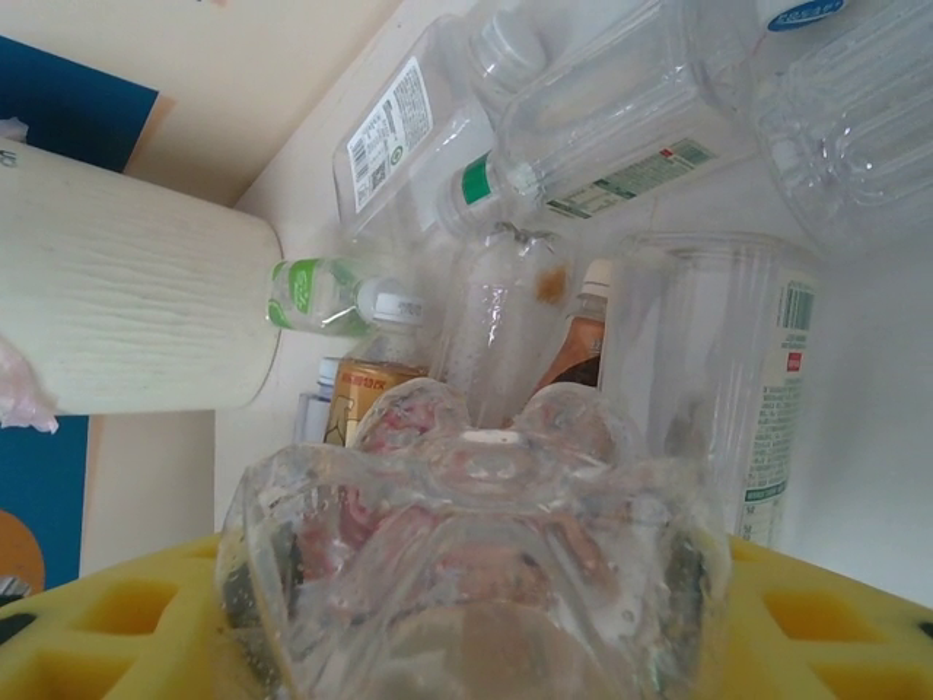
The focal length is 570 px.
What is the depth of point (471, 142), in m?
0.313
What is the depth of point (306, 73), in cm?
53.2
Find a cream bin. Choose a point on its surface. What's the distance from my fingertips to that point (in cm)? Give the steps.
Where the fingertips would meet: pixel (471, 554), depth ≈ 9.4 cm
Cream bin: pixel (131, 306), depth ≈ 48.8 cm
Forward = object depth - fingertip depth = 48.8 - 9.4 = 39.4 cm
Right of the fingertips ≈ -28.6 cm
Down from the fingertips ≈ -7.0 cm
Straight-line distance = sqrt(forward^2 + right^2 + down^2) = sqrt(39.4^2 + (-28.6)^2 + (-7.0)^2) = 49.2 cm
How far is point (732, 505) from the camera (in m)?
0.174
